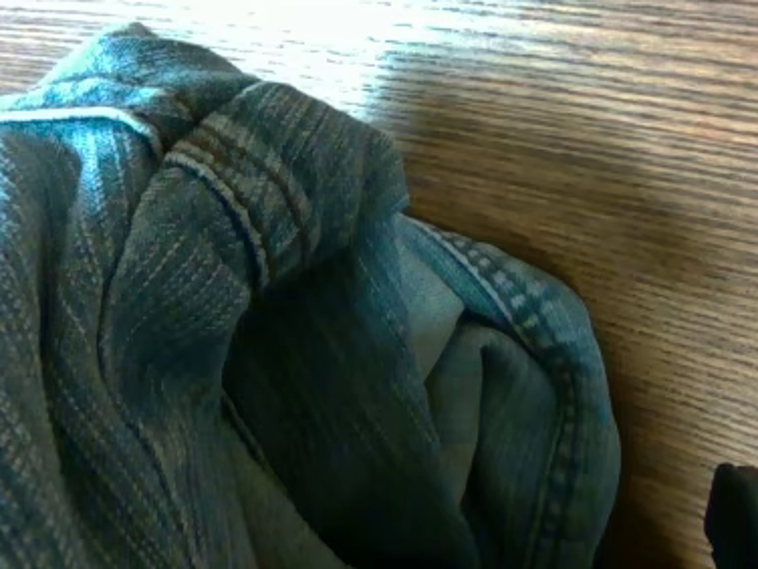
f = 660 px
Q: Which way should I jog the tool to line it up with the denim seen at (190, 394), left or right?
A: Left, judging by the image.
